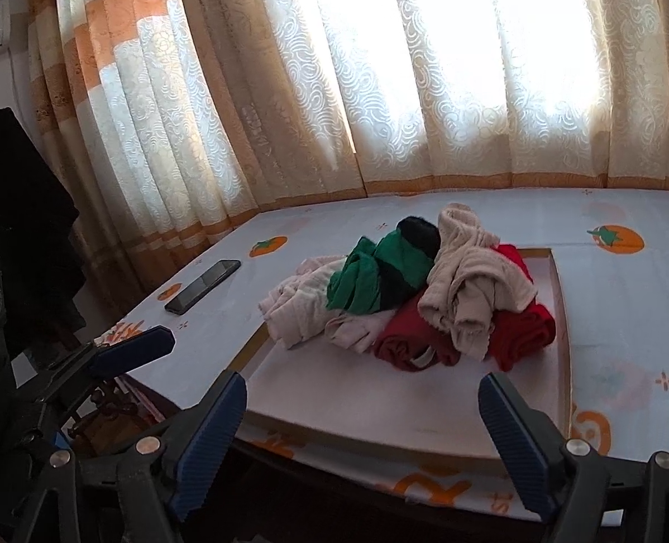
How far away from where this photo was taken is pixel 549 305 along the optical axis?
287mm

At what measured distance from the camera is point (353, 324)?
1.042ft

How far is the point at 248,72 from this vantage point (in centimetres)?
65.1

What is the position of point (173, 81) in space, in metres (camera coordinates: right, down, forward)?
(-0.434, -0.503, 0.738)

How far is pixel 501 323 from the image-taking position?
0.235 m

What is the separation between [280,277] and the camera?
0.522 metres

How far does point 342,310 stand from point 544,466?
27.8 cm

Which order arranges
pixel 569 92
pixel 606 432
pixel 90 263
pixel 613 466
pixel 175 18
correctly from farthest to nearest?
pixel 90 263
pixel 175 18
pixel 569 92
pixel 606 432
pixel 613 466

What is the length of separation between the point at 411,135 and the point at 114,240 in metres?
1.379

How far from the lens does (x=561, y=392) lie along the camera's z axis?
0.202 m

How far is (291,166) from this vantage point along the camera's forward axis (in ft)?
2.541

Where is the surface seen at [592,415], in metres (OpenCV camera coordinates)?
(0.182, 0.103, 0.177)

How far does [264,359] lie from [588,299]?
0.348 meters

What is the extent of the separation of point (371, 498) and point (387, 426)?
0.061 m

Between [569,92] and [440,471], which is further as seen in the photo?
[569,92]

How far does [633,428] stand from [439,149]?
0.556 meters

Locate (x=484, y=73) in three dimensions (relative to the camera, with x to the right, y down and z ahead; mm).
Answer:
(242, -333, 462)

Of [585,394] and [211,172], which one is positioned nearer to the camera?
[585,394]

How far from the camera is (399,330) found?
0.278 meters

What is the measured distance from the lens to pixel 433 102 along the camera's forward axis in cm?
53.2

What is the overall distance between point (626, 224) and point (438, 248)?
31.6 centimetres

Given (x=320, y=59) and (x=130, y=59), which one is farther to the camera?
(x=130, y=59)

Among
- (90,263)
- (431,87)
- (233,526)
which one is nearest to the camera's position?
(233,526)
